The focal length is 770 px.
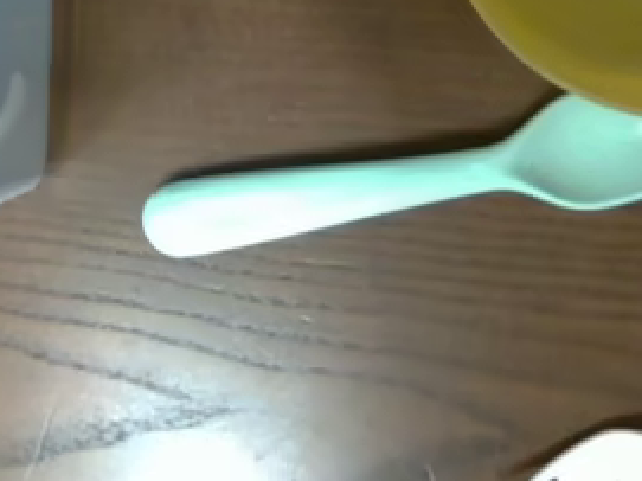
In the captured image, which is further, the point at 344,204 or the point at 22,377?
the point at 22,377

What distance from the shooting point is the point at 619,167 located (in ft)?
0.691

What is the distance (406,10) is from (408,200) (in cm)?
5.4

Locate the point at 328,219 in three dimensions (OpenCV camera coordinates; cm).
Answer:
(0.2, -0.6, 22.2)

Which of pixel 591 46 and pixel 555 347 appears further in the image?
pixel 555 347

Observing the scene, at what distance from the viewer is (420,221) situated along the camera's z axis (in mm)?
225

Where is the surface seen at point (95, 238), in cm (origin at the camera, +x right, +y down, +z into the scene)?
(-6.8, -0.1, 23.2)

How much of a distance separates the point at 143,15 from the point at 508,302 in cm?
13.6

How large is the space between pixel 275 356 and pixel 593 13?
13.4cm

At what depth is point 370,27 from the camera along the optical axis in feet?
0.710

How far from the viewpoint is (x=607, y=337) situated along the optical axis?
8.94 inches

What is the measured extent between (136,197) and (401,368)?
0.309ft

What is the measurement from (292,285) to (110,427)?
7.4cm

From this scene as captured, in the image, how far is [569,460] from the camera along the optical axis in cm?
23.1

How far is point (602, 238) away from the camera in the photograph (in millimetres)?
222

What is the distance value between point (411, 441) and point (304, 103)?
4.18 inches

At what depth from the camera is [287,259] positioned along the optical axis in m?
0.230

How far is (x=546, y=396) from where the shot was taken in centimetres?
23.1

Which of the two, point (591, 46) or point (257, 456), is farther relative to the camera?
point (257, 456)

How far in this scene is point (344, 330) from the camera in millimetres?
232

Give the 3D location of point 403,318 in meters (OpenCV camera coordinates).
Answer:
(0.024, 0.023, 0.230)
